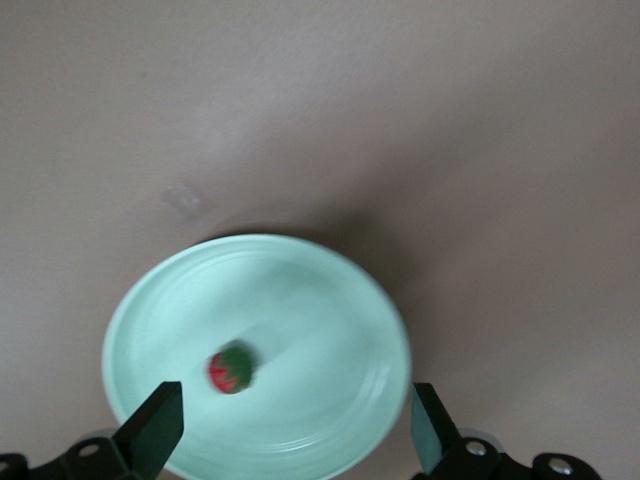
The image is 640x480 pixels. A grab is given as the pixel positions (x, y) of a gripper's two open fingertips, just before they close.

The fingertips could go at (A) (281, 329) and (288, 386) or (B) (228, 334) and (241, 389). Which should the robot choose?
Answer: B

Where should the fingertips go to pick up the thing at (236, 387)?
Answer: [[197, 375], [269, 352]]

